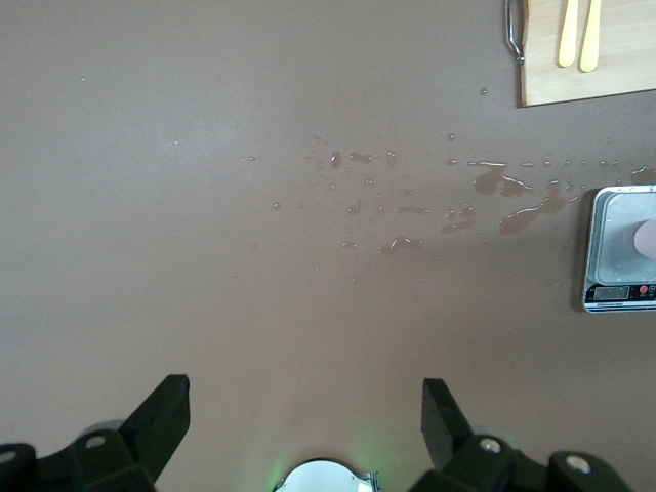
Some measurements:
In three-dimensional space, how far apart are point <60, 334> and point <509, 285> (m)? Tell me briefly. Estimated: 0.757 m.
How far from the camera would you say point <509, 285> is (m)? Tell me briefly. Point <509, 285> sits about 0.651 m away.
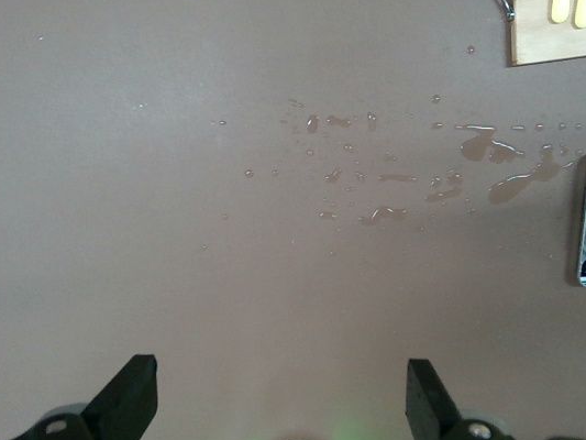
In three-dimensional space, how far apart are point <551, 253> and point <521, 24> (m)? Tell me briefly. Estimated: 0.334 m.
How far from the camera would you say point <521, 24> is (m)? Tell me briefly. Point <521, 24> sits about 0.547 m away.
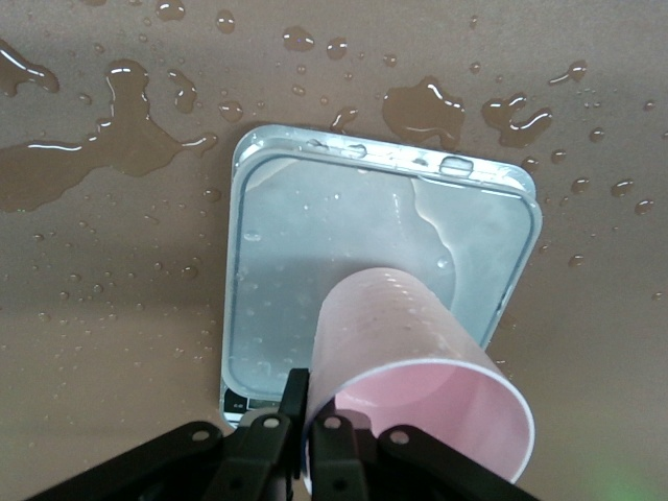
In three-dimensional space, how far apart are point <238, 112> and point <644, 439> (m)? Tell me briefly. Estimated: 0.392 m.
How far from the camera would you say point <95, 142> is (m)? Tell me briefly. Point <95, 142> sits about 0.197 m away.
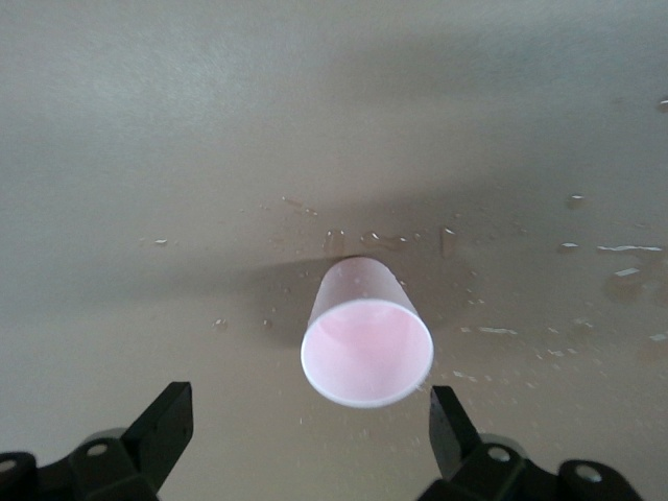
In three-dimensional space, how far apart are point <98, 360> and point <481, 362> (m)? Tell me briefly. Estimated: 0.322 m.
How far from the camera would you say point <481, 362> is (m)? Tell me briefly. Point <481, 362> sits about 0.344 m away.
